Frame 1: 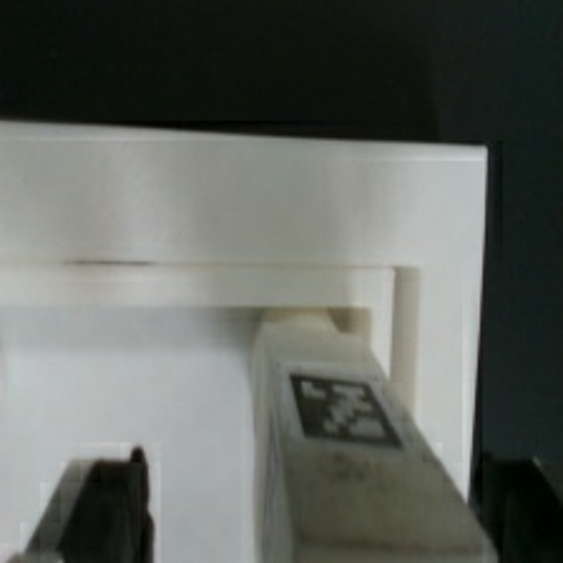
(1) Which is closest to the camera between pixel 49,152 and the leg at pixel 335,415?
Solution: the leg at pixel 335,415
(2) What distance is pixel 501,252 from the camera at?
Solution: 15.2 cm
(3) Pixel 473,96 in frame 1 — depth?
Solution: 14.4 cm
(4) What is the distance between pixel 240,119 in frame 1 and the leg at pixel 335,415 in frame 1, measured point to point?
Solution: 7.7 cm
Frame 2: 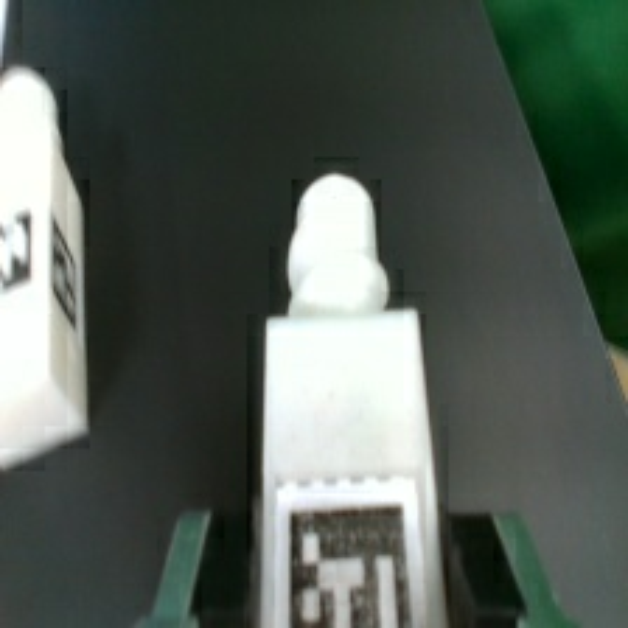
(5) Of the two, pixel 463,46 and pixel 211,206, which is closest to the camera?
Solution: pixel 211,206
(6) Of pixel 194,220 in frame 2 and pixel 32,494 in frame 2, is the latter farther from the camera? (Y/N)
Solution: N
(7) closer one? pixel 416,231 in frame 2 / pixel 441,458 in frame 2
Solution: pixel 441,458 in frame 2
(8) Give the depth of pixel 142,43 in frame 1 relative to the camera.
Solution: 12.9 cm
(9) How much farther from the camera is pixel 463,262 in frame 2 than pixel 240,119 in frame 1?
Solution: 5.4 cm
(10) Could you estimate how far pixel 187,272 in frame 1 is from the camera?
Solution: 11.1 cm
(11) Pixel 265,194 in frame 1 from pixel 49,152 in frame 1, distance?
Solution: 5.6 cm
